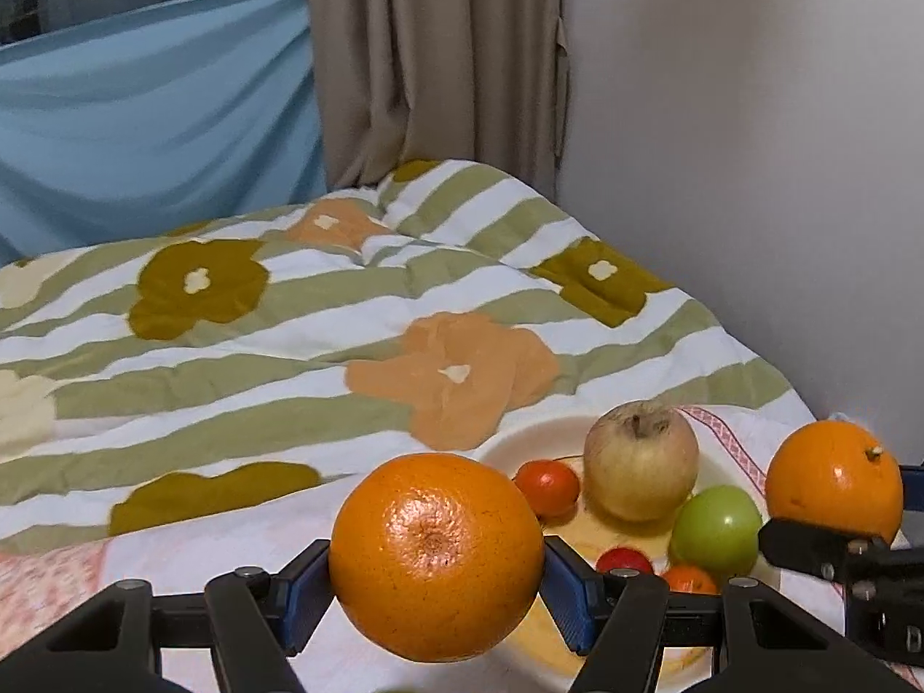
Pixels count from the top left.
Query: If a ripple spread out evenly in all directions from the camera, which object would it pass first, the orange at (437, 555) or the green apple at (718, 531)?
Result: the orange
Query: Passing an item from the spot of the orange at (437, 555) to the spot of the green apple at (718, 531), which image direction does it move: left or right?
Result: right
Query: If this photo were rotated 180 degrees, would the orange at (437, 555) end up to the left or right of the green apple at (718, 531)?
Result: right
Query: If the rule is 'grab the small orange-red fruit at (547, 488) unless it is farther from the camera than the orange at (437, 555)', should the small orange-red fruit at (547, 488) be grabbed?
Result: no
